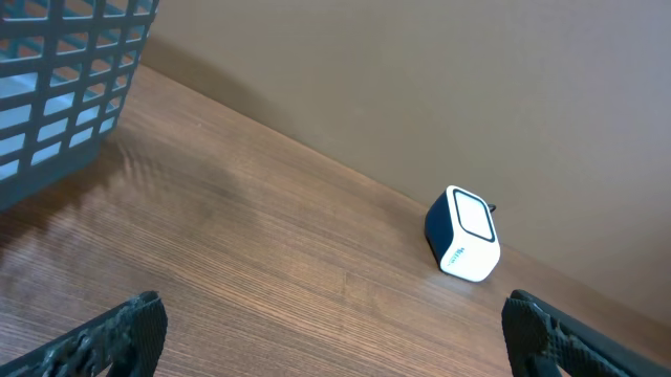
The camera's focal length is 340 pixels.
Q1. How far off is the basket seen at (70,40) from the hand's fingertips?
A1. 23.2 centimeters, roughly.

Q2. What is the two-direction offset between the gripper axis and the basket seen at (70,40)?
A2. Shift 16.2 centimeters to the left and 6.4 centimeters up.

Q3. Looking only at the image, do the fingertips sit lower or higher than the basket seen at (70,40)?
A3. In the image, the fingertips appear lower than the basket seen at (70,40).

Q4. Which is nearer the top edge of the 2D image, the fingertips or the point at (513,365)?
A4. The fingertips are nearer the top of the 2D image than the point at (513,365).

